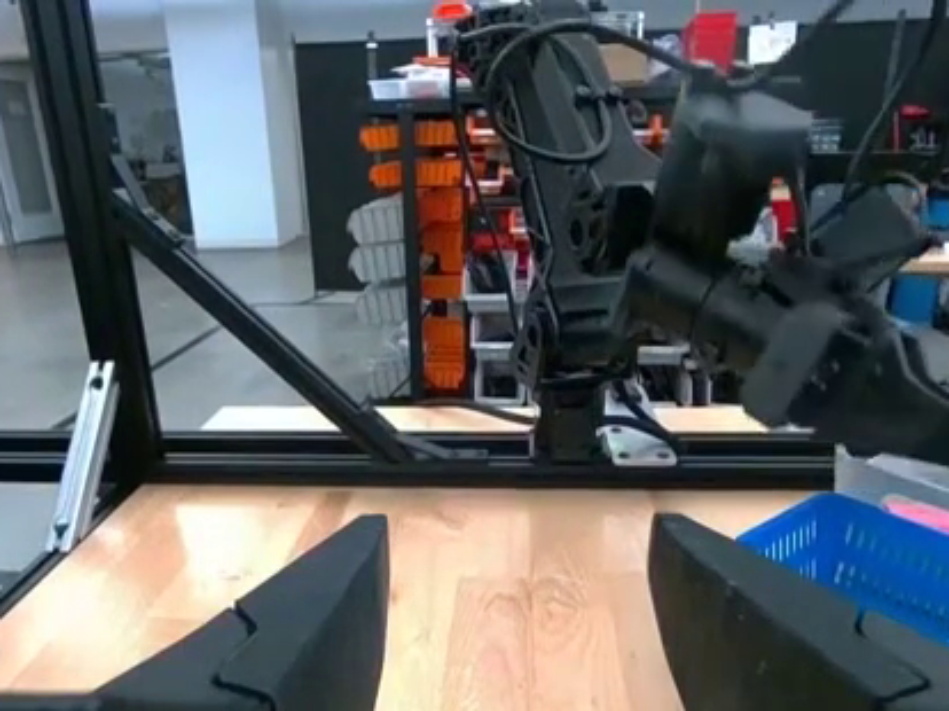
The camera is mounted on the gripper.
[request] how far do the fingers have to go forward to get to the blue tray seen at column 943, row 583
[reply] About 9.5 inches
[request] Where does the blue tray seen at column 943, row 583 sit laterally compared with the fingertips?
[reply] Right 10.1 inches
